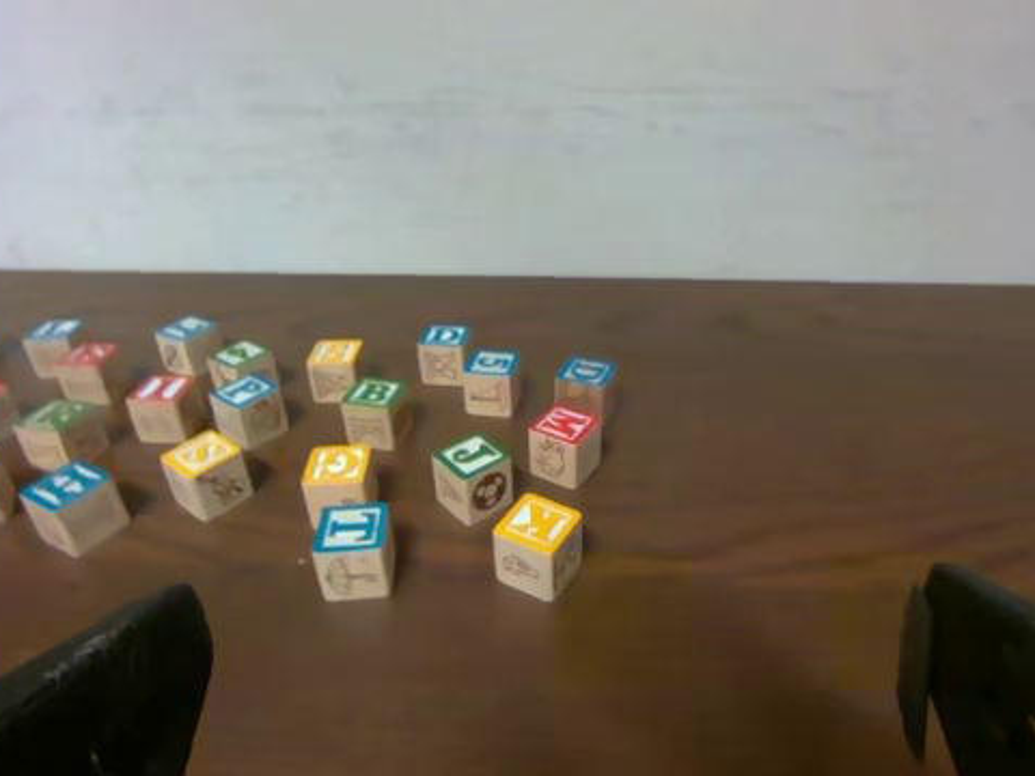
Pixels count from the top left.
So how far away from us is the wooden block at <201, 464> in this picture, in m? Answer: That's 0.349 m.
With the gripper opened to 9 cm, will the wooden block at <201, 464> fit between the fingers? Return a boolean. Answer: true
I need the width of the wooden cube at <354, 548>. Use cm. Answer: About 3.3 cm across.
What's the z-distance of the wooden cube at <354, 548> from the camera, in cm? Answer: Somewhere near 29.7 cm.
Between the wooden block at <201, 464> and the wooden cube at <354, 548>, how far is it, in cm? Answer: It's about 10.9 cm.
